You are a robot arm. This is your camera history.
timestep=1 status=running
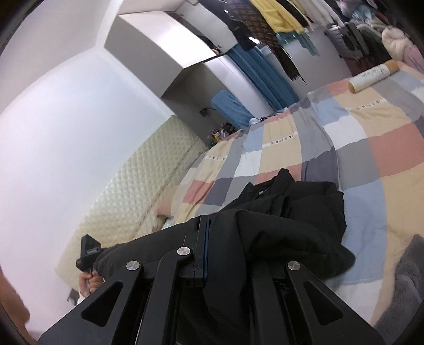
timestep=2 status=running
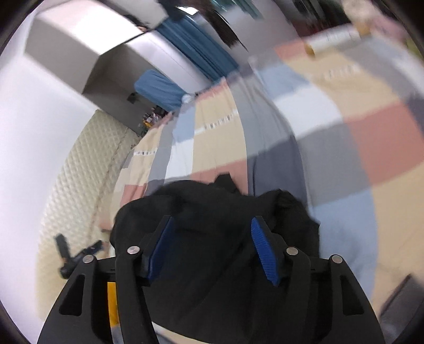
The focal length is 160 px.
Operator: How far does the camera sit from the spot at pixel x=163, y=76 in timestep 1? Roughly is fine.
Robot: Approximately 1.3 meters.
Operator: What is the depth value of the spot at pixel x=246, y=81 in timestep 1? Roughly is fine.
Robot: Depth: 1.9 meters.
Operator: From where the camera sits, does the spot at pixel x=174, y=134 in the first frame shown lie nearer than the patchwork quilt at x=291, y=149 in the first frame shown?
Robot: No
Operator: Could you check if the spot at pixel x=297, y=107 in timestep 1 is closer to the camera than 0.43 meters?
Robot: No
